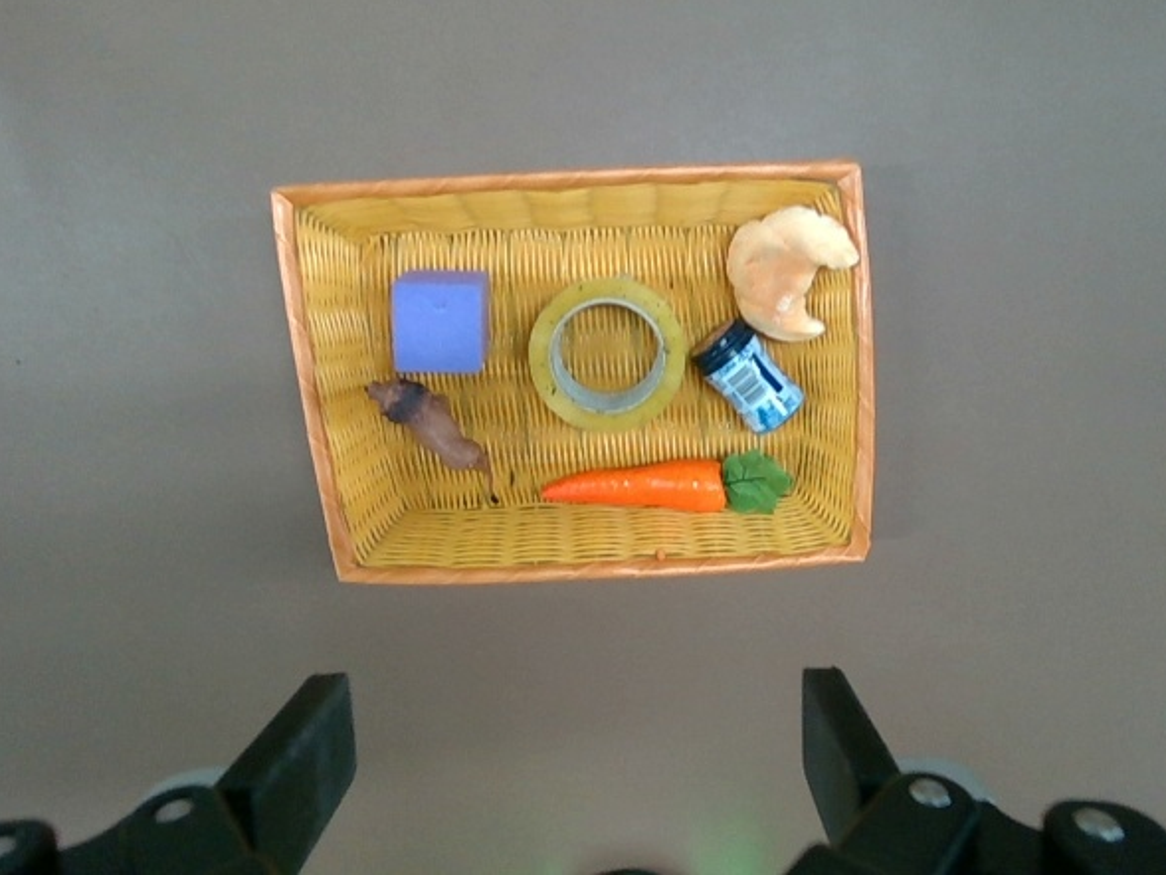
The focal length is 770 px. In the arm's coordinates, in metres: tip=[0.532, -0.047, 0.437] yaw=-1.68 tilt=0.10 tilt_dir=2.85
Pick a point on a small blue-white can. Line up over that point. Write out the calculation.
Small blue-white can: pixel (733, 359)
Going straight down, the gripper lands at: (619, 361)
Gap right in the picture ≈ 0.083 m
Gap up in the picture ≈ 0.006 m
Picture right, in the arm's axes = (cos(yaw), sin(yaw)) = (cos(-1.68), sin(-1.68)) = (-0.109, -0.994)
Picture up, in the arm's axes = (-sin(yaw), cos(yaw)) = (0.994, -0.109)
Move = gap right × picture right + gap up × picture up = 0.083 × (-0.109, -0.994) + 0.006 × (0.994, -0.109) = (-0.003, -0.083) m
New position = tip + move = (0.532, -0.047) + (-0.003, -0.083) = (0.529, -0.130) m
Length of the move = √((-0.003)² + (-0.083)²) = 0.083 m
Lined up before moving (within 0.02 m)? 0.083 ≥ 0.02, so no
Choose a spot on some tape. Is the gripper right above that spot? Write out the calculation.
Tape: pixel (588, 408)
Going straight down, the gripper lands at: (619, 361)
Gap right in the picture ≈ -0.023 m
Gap up in the picture ≈ -0.029 m
Picture right, in the arm's axes = (cos(yaw), sin(yaw)) = (cos(-1.68), sin(-1.68)) = (-0.109, -0.994)
Picture up, in the arm's axes = (-sin(yaw), cos(yaw)) = (0.994, -0.109)
Move = gap right × picture right + gap up × picture up = -0.023 × (-0.109, -0.994) + (-0.029) × (0.994, -0.109) = (-0.026, 0.026) m
New position = tip + move = (0.532, -0.047) + (-0.026, 0.026) = (0.506, -0.021) m
Length of the move = √((-0.026)² + 0.026²) = 0.037 m
Lined up (within 0.02 m)? 0.037 ≥ 0.02, so no
